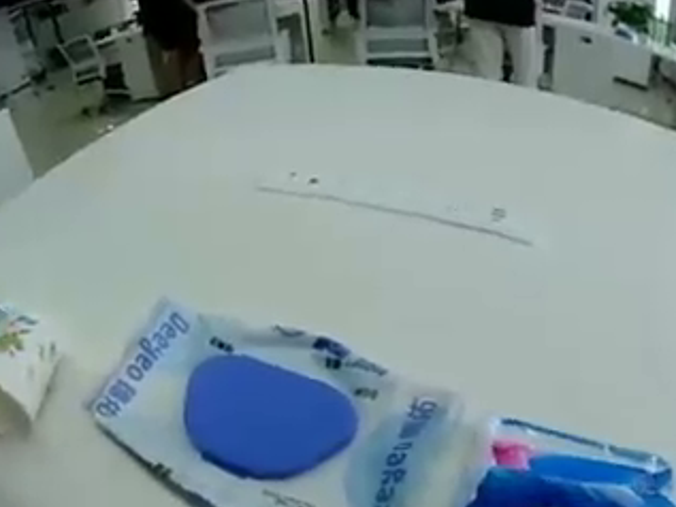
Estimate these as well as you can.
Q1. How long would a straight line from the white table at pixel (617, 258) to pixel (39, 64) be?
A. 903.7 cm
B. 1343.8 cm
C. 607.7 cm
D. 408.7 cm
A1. C

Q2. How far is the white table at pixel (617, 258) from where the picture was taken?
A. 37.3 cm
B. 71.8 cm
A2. A

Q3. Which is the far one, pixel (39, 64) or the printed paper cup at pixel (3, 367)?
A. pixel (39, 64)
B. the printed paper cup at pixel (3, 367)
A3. A

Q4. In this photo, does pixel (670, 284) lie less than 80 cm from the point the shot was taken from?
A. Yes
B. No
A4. A

